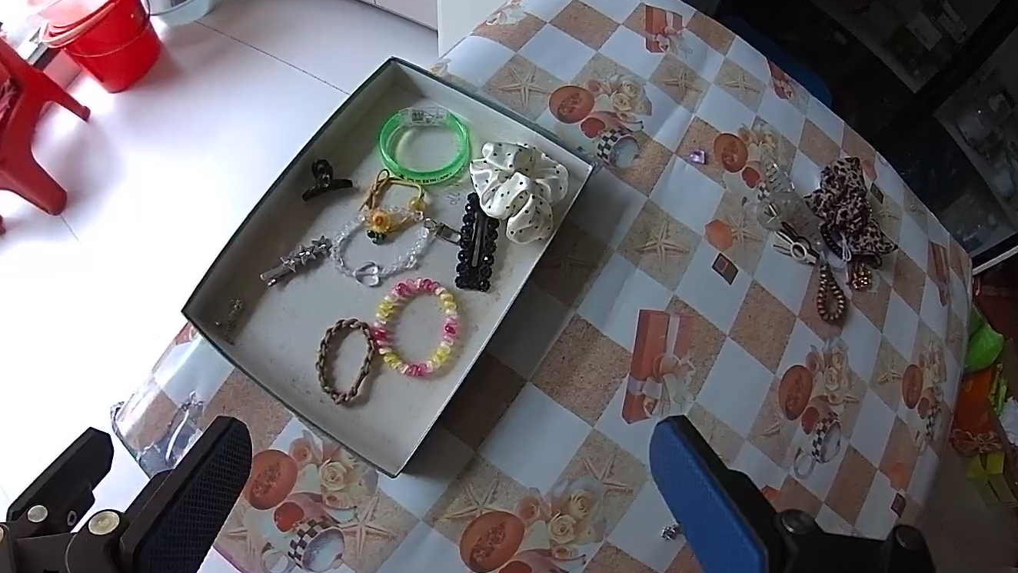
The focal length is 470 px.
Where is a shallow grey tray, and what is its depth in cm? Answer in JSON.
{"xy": [275, 339], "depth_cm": 35.7}
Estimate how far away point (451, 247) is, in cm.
37.8
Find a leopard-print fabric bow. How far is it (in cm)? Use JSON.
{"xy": [839, 204], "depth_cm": 36.5}
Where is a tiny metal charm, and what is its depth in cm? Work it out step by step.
Location: (335, 394)
Endpoints: (329, 397), (359, 321)
Size in the image = sqrt((359 - 329)**2 + (397 - 321)**2) = 82 px
Actual size ~ 6.3 cm
Depth = focal length * actual size / size in the image = 470 * 6.3 / 82 = 36.1 cm
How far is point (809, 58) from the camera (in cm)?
70.1
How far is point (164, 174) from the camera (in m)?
1.058
